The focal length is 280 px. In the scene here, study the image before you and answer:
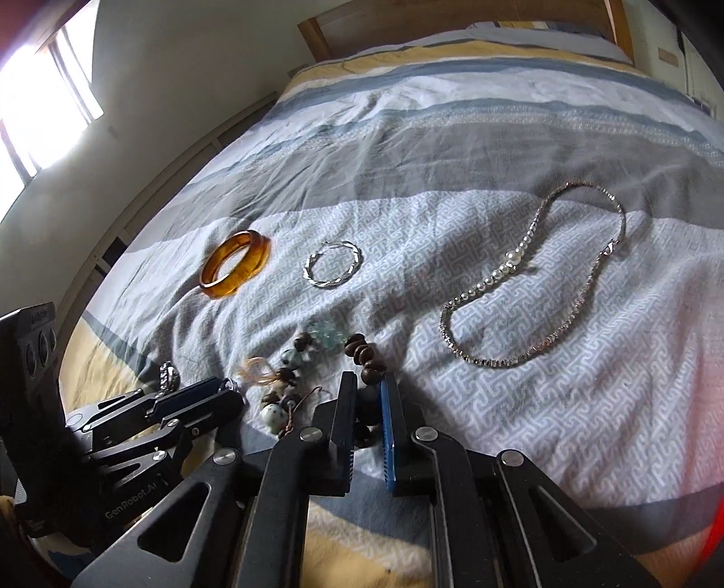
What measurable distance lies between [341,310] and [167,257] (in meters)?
0.340

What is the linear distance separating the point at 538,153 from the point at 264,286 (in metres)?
0.250

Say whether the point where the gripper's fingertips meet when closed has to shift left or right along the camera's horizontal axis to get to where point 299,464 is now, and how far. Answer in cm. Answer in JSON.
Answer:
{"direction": "left", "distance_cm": 2.0}

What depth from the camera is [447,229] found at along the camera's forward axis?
157mm

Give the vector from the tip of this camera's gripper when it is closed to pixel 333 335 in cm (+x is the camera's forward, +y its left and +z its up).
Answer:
(1.3, 1.9, 2.3)

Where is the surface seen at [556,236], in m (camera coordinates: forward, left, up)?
(0.132, -0.110, 0.042)

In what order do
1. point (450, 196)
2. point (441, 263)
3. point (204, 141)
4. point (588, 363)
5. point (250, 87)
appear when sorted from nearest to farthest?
point (588, 363) < point (441, 263) < point (450, 196) < point (204, 141) < point (250, 87)

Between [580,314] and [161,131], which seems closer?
[580,314]

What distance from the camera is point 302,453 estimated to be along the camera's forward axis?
6.9 centimetres

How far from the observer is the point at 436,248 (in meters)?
0.152

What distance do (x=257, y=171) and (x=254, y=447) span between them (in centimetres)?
41.2

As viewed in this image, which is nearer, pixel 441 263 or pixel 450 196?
pixel 441 263

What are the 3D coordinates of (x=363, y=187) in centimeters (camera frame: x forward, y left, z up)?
(22.2, 0.4, 10.3)

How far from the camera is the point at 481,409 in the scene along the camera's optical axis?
0.327ft

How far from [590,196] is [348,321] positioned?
0.617 feet

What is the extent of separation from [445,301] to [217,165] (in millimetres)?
773

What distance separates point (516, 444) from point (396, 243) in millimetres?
130

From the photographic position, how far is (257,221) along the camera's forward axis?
0.264 meters

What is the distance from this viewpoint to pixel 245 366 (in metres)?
0.152

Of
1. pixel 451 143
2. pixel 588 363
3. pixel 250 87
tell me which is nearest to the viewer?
pixel 588 363

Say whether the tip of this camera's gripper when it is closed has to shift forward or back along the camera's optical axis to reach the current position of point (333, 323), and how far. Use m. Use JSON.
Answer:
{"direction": "forward", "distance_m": 0.019}

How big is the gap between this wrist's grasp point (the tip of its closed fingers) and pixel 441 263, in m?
0.074

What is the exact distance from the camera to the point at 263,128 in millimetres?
724

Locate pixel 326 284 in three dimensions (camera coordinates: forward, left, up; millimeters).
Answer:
(169, 26, 14)

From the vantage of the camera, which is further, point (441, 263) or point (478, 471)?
point (441, 263)

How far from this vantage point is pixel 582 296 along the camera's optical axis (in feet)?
0.359

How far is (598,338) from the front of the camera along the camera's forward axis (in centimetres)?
9.5
